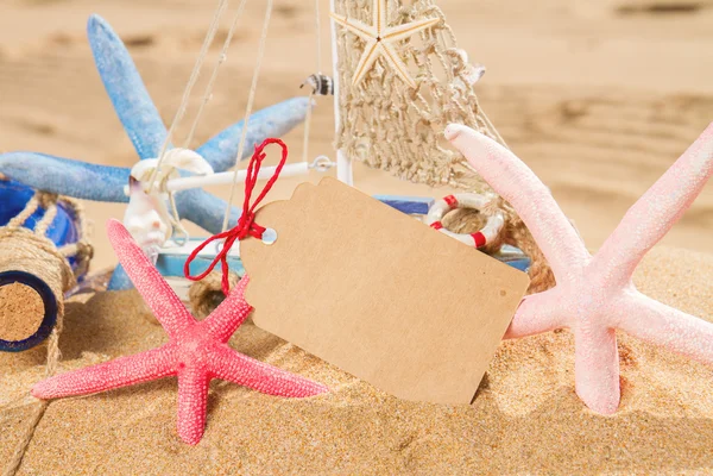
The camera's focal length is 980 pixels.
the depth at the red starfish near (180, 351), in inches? 13.6 in.
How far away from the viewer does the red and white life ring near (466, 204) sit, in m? 0.389 m.
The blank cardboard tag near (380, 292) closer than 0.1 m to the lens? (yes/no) No.
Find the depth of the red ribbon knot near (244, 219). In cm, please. 32.8 cm.
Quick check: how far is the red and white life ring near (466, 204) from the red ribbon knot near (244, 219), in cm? 10.2 cm.
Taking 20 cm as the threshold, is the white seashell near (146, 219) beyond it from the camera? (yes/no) Yes.
